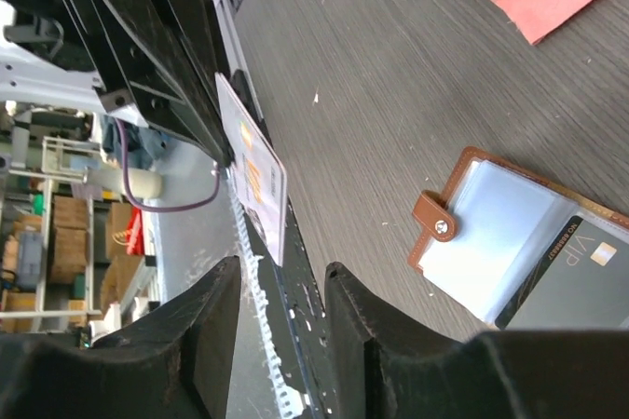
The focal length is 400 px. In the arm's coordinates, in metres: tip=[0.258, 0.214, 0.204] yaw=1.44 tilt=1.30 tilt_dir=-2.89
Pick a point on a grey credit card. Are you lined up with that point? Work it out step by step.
Grey credit card: pixel (592, 279)
Spot straight below the gripper: (517, 285)
Gap right in the image: about 0.043 m
Gap up in the image: about 0.001 m
Image right, in the arm's axes = (cos(yaw), sin(yaw)) = (cos(1.44), sin(1.44)) = (0.130, 0.991)
Image up, in the arm's axes = (-sin(yaw), cos(yaw)) = (-0.991, 0.130)
Move = gap right * image right + gap up * image up = 0.043 * (0.130, 0.991) + 0.001 * (-0.991, 0.130) = (0.005, 0.043) m
New position = tip + move = (0.258, 0.214) + (0.005, 0.043) = (0.263, 0.257) m
Length of the move = sqrt(0.005^2 + 0.043^2) = 0.043 m
Lined up (within 0.02 m)? 0.043 >= 0.02, so no
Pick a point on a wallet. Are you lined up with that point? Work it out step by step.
Wallet: pixel (542, 260)
Spot straight below the gripper: (517, 285)
Gap right in the image: about 0.017 m
Gap up in the image: about 0.014 m
Image right, in the arm's axes = (cos(yaw), sin(yaw)) = (cos(1.44), sin(1.44)) = (0.130, 0.991)
Image up, in the arm's axes = (-sin(yaw), cos(yaw)) = (-0.991, 0.130)
Move = gap right * image right + gap up * image up = 0.017 * (0.130, 0.991) + 0.014 * (-0.991, 0.130) = (-0.012, 0.019) m
New position = tip + move = (0.258, 0.214) + (-0.012, 0.019) = (0.246, 0.233) m
Length of the move = sqrt((-0.012)^2 + 0.019^2) = 0.022 m
Lined up (within 0.02 m)? 0.022 >= 0.02, so no
